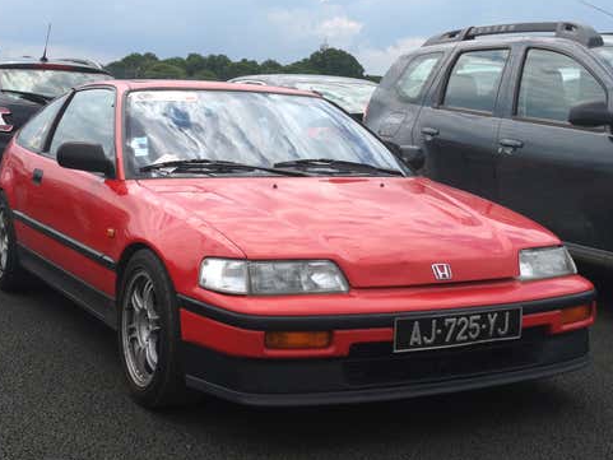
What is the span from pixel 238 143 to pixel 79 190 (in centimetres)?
83

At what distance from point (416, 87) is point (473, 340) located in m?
4.10

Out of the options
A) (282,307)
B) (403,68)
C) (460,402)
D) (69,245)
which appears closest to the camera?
(282,307)

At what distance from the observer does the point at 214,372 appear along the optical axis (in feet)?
11.5

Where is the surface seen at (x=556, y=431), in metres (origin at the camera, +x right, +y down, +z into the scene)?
(0.96, 0.77, 3.80)

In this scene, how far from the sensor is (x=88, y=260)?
15.2 ft

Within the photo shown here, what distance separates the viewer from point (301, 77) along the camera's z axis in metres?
12.6

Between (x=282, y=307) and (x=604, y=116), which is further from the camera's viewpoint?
(x=604, y=116)

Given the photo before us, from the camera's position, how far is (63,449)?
11.4ft

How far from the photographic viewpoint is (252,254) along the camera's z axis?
11.5 feet

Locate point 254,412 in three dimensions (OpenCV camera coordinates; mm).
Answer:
(-209, 729, 3938)

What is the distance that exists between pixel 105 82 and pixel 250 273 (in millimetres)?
2341

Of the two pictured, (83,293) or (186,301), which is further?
(83,293)

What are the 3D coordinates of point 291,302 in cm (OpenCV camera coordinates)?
(-5, 25, 342)

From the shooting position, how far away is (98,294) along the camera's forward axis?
453 centimetres

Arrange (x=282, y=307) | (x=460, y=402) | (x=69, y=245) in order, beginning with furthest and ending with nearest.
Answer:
(x=69, y=245) > (x=460, y=402) > (x=282, y=307)

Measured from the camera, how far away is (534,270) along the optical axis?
155 inches

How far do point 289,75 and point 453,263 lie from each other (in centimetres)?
937

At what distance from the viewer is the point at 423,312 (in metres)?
3.48

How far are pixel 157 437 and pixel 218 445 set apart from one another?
0.24 metres

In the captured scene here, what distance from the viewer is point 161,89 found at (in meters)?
5.01

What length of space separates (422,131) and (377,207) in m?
3.03

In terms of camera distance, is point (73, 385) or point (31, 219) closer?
point (73, 385)
